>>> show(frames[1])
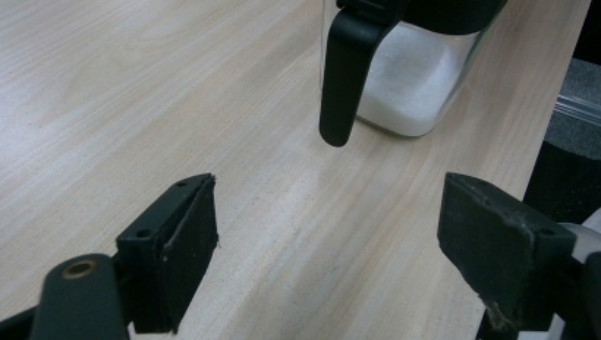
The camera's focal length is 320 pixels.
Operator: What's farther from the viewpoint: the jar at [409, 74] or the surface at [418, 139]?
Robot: surface at [418, 139]
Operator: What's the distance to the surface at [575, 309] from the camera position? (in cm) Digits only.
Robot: 6.4
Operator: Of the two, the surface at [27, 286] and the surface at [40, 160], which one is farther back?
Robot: surface at [40, 160]
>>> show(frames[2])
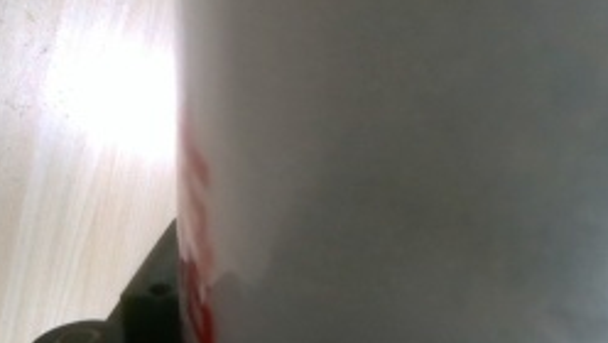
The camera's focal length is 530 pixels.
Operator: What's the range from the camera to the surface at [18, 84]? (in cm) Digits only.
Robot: 19.8
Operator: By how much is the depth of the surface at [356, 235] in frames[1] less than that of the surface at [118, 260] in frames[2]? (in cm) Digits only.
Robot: 17.6
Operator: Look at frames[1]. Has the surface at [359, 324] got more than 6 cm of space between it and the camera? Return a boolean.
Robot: True
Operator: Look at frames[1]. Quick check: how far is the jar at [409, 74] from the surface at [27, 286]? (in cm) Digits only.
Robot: 19.1
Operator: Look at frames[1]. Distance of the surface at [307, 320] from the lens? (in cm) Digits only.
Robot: 12.8
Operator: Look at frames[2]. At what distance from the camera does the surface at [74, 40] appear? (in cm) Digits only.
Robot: 22.8
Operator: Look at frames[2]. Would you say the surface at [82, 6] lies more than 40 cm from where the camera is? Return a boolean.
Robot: False
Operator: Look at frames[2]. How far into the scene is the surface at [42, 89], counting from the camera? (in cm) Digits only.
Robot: 21.3
